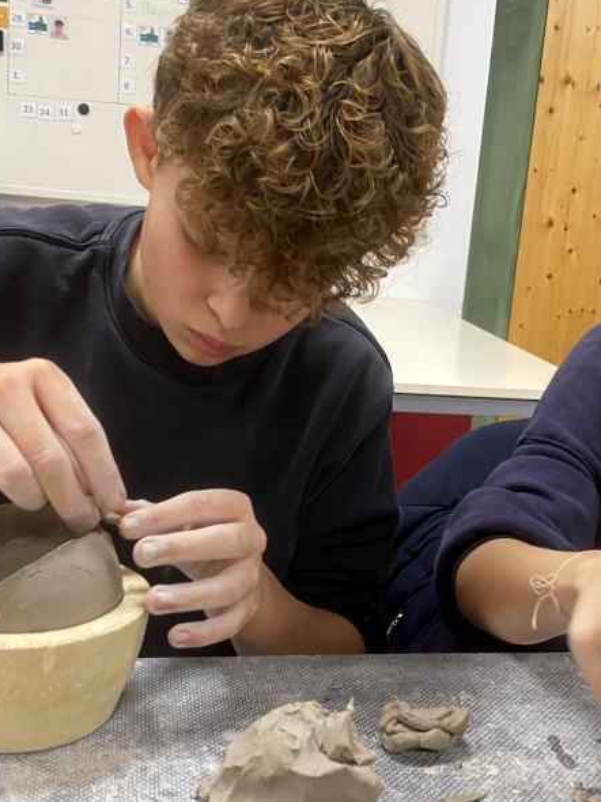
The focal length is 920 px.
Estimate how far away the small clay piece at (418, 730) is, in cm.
87.4
